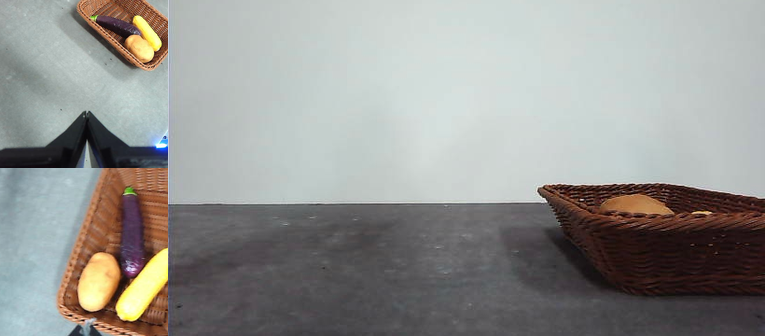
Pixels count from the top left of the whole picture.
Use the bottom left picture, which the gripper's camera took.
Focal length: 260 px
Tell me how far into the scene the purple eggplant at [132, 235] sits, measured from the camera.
Depth: 40.3 cm.
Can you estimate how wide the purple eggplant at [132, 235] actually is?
Maybe 3.5 cm.
